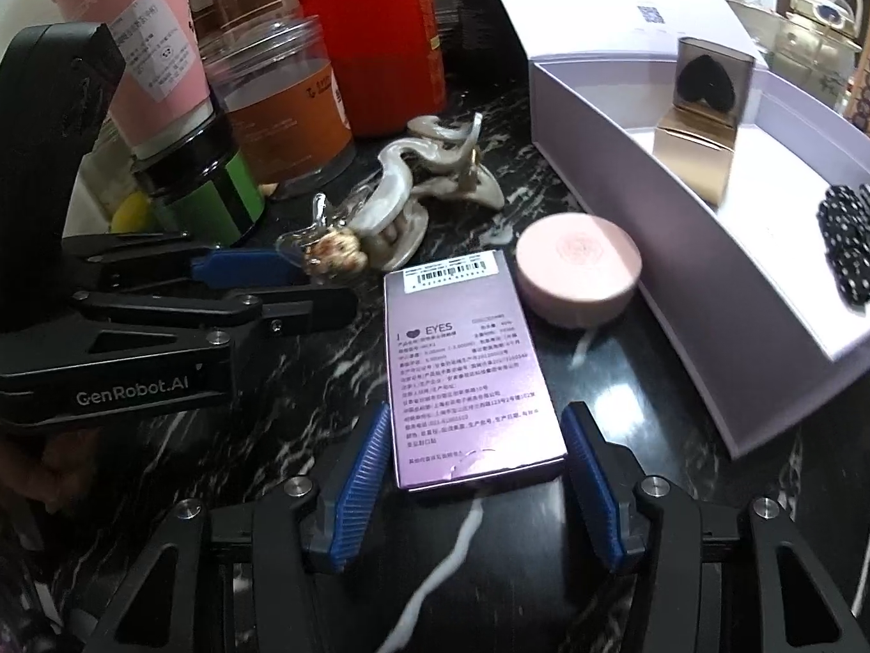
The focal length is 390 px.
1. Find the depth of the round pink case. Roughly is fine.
As far as I can tell, the round pink case is 142 millimetres from the camera.
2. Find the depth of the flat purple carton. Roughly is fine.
As far as I can tell, the flat purple carton is 126 millimetres from the camera.
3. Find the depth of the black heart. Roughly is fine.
As far as I can tell, the black heart is 163 millimetres from the camera.
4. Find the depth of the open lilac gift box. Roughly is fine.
As far as I can tell, the open lilac gift box is 85 millimetres from the camera.
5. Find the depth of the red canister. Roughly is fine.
As far as I can tell, the red canister is 218 millimetres from the camera.
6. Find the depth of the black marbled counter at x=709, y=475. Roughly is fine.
As far as I can tell, the black marbled counter is 106 millimetres from the camera.
